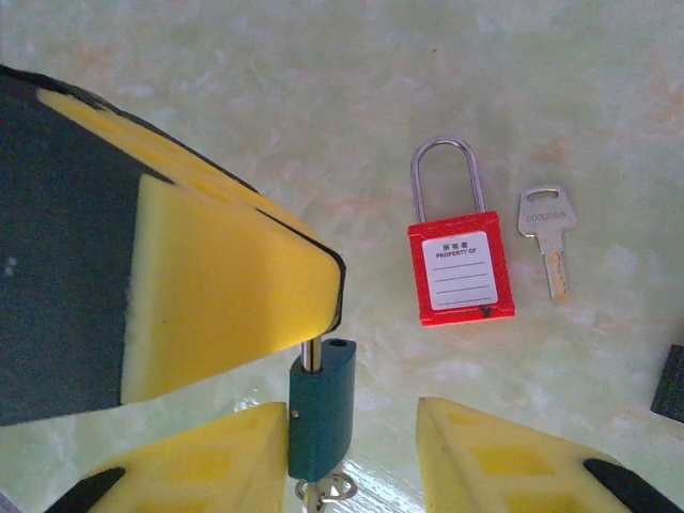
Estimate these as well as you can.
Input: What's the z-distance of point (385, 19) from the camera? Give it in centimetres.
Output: It's about 22.0 centimetres away.
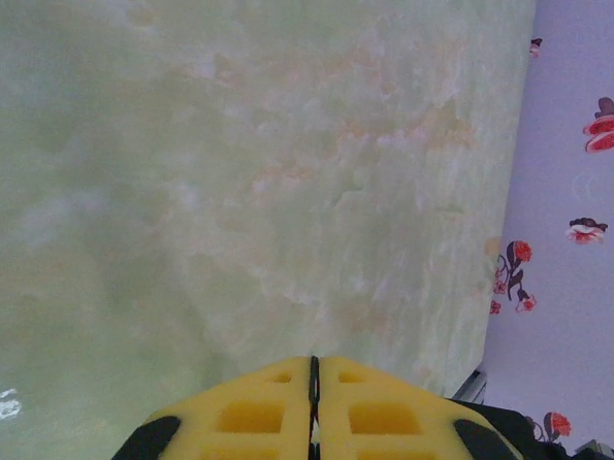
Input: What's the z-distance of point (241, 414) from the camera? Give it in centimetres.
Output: It's about 7.2 centimetres away.
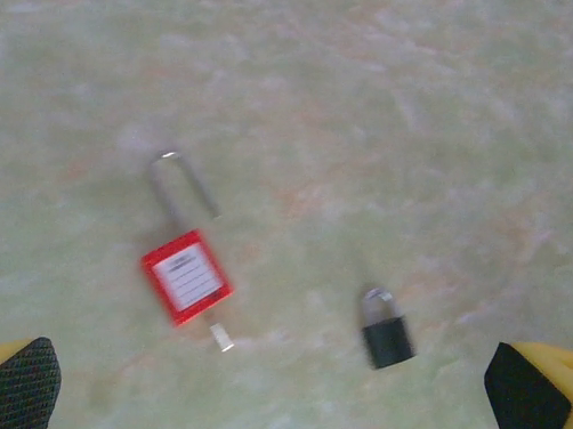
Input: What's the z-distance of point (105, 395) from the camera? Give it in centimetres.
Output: It's about 24.7 centimetres away.
